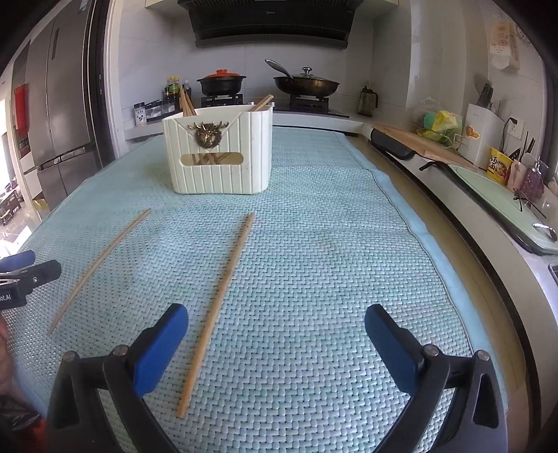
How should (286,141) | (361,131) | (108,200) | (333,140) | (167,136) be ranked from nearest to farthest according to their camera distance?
(167,136) → (108,200) → (286,141) → (333,140) → (361,131)

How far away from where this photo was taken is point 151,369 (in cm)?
6.0

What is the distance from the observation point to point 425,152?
355 millimetres

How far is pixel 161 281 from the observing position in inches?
7.26

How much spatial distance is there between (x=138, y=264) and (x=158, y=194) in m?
0.174

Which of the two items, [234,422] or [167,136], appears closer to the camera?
[234,422]

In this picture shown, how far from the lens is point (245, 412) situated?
104mm

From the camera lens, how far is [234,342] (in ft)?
0.477

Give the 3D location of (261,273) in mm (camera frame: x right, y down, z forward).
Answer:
(-13, 30, 201)

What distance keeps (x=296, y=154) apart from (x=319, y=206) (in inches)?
9.34

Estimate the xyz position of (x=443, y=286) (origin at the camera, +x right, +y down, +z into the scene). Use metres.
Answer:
(0.190, 0.051, 0.184)

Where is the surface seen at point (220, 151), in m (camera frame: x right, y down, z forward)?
(-0.075, -0.123, 0.269)

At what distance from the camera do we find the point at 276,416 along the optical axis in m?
0.103

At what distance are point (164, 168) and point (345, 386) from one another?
50.0cm

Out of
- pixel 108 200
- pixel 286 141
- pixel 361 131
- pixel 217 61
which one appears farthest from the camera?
pixel 217 61

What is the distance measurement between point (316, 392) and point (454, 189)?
1.203ft

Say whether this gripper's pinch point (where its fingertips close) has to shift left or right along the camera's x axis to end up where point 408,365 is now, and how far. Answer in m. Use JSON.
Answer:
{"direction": "right", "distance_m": 0.048}

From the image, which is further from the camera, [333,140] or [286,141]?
[333,140]

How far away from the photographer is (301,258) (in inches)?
8.54

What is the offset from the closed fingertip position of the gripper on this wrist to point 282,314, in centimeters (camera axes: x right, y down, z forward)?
(0.5, 2.3, 3.7)

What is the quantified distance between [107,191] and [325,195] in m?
0.435

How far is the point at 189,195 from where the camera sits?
31.4 cm

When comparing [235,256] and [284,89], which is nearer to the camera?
[235,256]

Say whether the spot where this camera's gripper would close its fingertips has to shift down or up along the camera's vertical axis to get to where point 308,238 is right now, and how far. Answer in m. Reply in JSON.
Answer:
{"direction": "up", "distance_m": 0.039}

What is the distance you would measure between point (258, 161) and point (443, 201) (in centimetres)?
33.3

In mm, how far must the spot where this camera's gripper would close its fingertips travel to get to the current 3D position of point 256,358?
50

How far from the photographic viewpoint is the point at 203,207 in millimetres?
281
